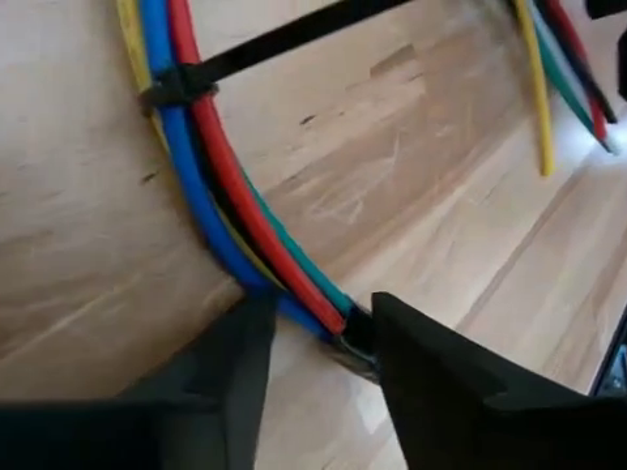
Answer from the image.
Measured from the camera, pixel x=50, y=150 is 2.8 inches away.
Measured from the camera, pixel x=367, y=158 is 4.9 inches away.
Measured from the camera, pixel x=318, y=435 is 4.4 inches away.
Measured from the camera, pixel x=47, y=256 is 2.8 inches away.
